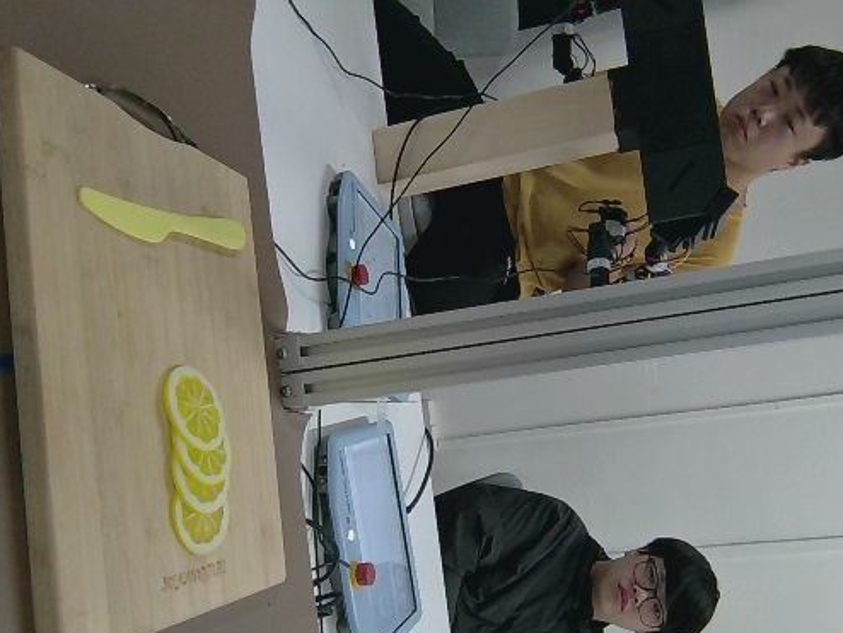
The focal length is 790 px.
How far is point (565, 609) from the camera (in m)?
1.599
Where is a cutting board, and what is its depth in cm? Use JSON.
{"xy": [113, 307], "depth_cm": 47.1}
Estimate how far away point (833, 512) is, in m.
2.359
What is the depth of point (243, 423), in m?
0.592
